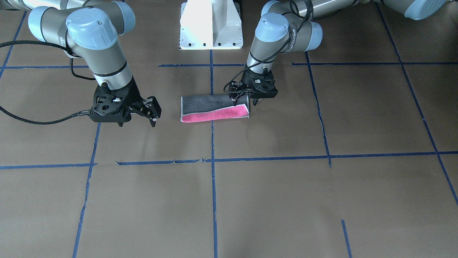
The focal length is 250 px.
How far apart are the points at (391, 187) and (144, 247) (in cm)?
80.6
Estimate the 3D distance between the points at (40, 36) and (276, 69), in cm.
76.7
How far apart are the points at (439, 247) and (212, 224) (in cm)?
69.6
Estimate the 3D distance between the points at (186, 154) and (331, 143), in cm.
51.3
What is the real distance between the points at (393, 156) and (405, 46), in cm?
52.8
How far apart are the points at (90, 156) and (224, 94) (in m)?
0.501
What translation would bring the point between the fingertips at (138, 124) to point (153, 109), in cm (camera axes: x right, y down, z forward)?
6.6, -3.5, -7.0
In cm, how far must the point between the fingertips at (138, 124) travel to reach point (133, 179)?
20.3
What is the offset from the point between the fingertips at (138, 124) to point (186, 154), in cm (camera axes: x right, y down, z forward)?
11.6, 9.9, 13.5
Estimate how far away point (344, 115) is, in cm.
92.7
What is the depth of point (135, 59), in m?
0.993
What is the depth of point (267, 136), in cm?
88.2
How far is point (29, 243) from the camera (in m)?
0.710
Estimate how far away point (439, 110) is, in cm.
96.1
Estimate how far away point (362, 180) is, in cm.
82.8
